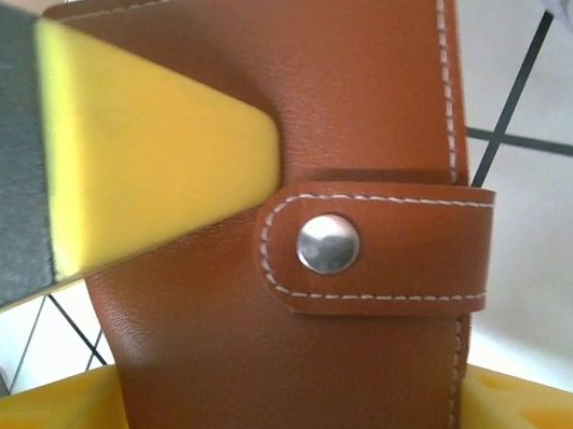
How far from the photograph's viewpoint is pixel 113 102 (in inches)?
2.32

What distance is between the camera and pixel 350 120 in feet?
0.24

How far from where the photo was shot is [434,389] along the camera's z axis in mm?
75

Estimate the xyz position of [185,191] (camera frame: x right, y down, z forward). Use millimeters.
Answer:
(-16, -4, 65)

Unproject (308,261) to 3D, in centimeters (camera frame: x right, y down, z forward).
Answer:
(0.3, 0.8, 6.9)

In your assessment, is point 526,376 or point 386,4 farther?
point 526,376

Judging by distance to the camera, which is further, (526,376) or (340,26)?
(526,376)

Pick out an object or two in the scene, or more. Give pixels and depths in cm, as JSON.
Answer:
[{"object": "card holder", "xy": [338, 96], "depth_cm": 7.4}]

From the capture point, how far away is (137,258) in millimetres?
77

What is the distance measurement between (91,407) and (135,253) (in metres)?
0.03

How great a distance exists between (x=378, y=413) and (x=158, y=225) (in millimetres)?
51

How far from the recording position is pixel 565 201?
0.14 m

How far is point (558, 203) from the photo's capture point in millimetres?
145

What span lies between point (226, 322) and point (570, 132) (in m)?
0.14

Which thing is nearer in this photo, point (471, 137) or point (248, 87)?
point (248, 87)

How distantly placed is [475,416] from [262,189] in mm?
55

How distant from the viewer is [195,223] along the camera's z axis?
0.219 ft

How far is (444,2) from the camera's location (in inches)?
2.83
